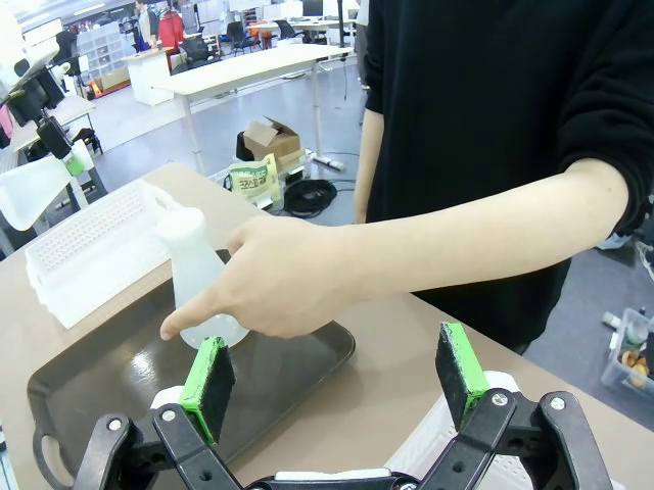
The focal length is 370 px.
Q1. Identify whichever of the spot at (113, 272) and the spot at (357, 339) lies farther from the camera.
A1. The spot at (113, 272).

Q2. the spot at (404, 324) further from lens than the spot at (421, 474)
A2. Yes.

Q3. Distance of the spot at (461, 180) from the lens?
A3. 40.9 cm.

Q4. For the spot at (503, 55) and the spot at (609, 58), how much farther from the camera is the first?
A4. 7.1 cm.

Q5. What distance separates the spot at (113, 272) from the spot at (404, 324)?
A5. 48.4 cm.

